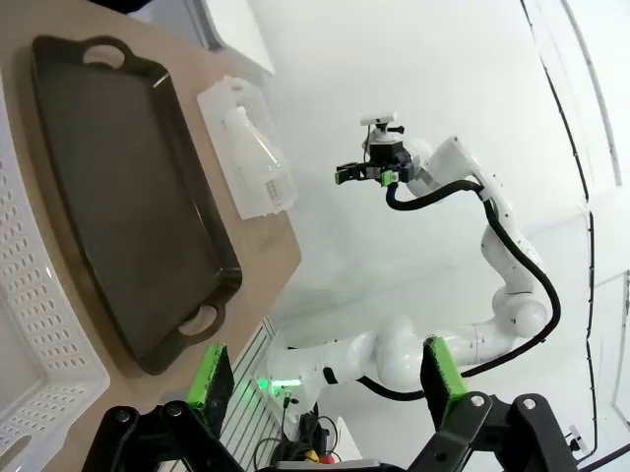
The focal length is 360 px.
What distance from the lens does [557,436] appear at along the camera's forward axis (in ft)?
0.23

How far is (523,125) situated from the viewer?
52.43 inches

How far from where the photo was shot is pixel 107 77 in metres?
0.40

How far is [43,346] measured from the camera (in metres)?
0.21

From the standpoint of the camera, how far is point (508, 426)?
8.6 centimetres

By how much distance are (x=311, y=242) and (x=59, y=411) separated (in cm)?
161.2

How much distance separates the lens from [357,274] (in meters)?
1.81

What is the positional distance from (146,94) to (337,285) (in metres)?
1.49

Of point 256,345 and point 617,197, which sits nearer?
point 256,345

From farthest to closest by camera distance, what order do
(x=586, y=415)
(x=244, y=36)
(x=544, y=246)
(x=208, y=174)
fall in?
(x=586, y=415), (x=544, y=246), (x=244, y=36), (x=208, y=174)

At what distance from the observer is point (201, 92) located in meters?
0.67

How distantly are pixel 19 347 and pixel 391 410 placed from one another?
2047 millimetres

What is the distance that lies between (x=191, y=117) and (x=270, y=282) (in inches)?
14.31

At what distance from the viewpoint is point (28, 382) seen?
0.20 meters

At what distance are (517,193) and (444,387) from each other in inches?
64.03

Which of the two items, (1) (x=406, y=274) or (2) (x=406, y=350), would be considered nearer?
(2) (x=406, y=350)

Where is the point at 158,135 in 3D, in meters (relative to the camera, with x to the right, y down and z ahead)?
(-0.234, -0.159, 0.490)

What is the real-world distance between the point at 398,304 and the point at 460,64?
3.989 feet

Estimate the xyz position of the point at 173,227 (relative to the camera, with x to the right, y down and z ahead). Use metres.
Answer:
(-0.193, -0.018, 0.467)

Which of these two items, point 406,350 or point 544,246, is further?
point 544,246

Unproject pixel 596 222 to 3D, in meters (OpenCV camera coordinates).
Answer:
(1.389, -0.088, 1.380)

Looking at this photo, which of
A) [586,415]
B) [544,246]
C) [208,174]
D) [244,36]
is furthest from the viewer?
[586,415]

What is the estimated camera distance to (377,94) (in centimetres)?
139.4
